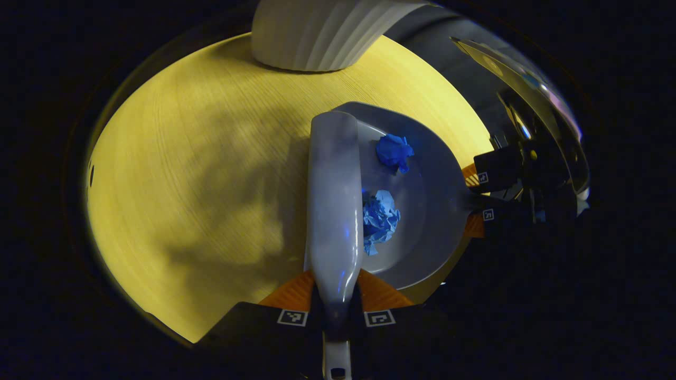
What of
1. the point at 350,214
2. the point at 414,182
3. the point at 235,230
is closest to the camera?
the point at 350,214

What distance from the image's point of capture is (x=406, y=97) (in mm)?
233

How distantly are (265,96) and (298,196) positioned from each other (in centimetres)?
14.9

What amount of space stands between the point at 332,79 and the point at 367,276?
0.885 feet

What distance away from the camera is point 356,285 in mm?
98

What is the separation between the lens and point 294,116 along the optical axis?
172 mm

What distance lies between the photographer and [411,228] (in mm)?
198

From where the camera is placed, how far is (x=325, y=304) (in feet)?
0.279

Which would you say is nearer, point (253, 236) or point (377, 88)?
point (253, 236)

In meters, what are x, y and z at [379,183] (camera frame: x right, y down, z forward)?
(0.048, -0.012, 0.187)

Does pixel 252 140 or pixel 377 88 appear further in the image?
pixel 377 88

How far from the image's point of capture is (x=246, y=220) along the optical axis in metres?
0.149

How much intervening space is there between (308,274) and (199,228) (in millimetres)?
128

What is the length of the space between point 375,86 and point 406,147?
0.458 feet

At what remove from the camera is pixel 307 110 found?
177 millimetres

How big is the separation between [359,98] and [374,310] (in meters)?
0.260

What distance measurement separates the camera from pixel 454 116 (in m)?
0.275

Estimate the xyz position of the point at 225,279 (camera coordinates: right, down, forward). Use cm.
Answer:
(-12.2, 10.9, 13.2)

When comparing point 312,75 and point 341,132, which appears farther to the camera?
point 312,75

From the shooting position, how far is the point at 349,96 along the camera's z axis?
19.7 cm

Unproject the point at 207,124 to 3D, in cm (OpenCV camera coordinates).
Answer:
(-15.2, -9.2, 13.9)

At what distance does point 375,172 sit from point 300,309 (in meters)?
0.166

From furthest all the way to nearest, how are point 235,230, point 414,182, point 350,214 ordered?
point 414,182
point 235,230
point 350,214
